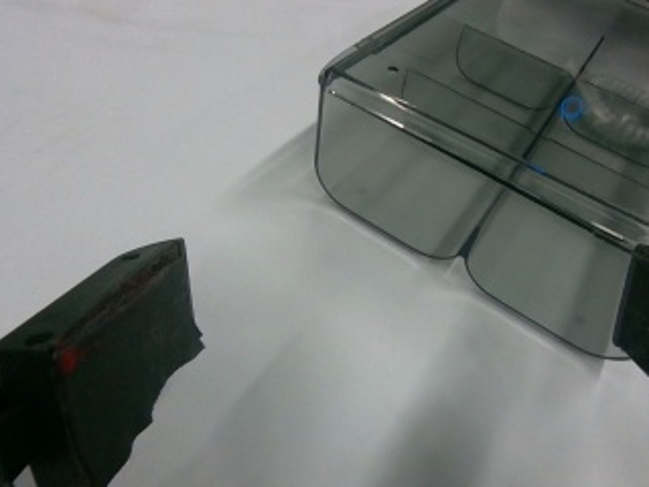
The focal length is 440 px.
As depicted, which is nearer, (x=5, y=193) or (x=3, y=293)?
(x=3, y=293)

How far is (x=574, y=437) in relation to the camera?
0.12 m

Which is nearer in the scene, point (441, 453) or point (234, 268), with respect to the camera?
point (441, 453)

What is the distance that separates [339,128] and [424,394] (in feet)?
0.28

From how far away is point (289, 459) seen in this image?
11.1 centimetres

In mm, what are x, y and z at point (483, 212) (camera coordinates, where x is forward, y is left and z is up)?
(123, -46, 9)

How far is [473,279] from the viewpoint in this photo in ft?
0.48

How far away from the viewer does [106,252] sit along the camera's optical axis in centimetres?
14.4

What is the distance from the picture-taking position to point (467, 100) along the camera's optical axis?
0.21m

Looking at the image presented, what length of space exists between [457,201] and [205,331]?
8.2cm

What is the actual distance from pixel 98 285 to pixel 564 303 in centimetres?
12.1

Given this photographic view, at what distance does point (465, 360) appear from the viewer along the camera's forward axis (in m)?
0.13

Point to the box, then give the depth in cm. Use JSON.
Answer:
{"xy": [544, 132], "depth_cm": 20.5}

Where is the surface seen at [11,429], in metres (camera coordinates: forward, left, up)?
(0.057, 0.038, -0.023)

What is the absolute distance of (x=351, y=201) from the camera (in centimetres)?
15.7

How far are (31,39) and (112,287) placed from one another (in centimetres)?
19.8

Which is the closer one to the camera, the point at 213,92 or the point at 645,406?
the point at 645,406

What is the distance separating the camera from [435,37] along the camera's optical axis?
18.7cm
